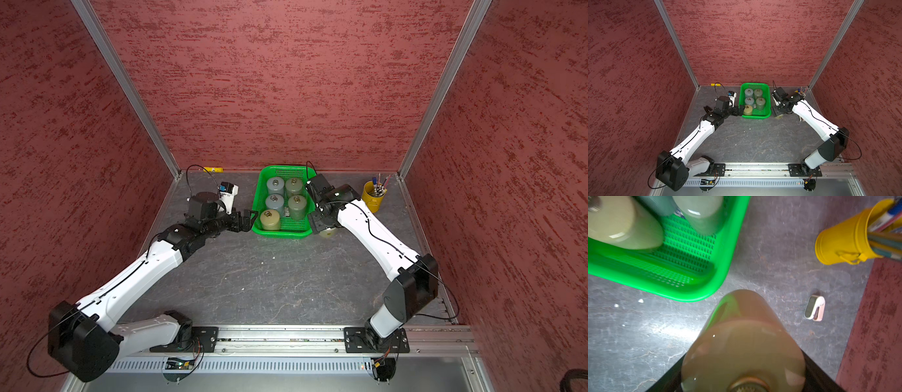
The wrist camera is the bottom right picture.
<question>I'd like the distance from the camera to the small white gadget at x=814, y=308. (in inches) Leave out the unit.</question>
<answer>11.7</answer>
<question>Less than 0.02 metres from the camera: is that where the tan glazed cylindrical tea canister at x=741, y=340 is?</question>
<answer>no</answer>
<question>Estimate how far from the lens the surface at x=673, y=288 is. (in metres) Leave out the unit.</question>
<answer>0.174</answer>
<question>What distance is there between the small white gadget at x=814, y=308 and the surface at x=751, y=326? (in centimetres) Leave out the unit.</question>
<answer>30.1</answer>
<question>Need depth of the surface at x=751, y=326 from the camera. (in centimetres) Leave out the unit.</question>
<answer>6.2</answer>
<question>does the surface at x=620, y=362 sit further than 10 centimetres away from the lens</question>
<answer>yes</answer>
